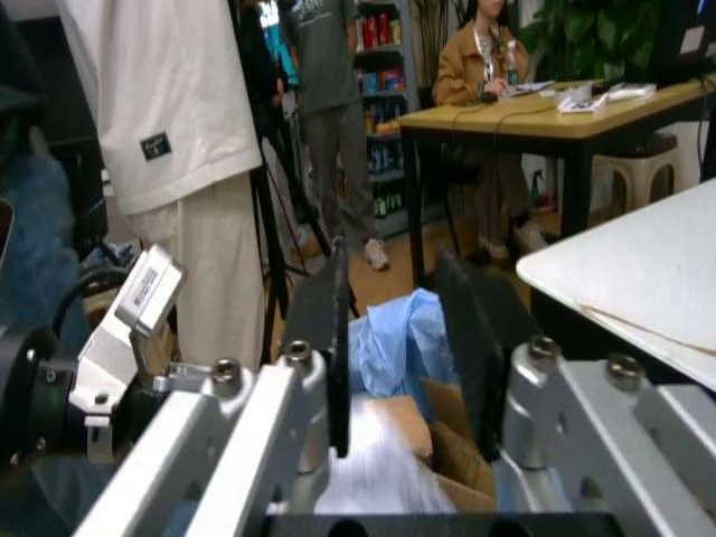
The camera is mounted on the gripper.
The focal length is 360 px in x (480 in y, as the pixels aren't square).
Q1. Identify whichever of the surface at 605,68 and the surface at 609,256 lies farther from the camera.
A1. the surface at 605,68

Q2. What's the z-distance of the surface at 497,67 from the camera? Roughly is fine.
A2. about 177 centimeters

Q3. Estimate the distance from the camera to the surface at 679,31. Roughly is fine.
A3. about 110 centimeters

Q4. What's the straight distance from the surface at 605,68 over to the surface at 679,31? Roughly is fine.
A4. about 95 centimeters

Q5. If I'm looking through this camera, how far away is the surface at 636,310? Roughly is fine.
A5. about 28 centimeters

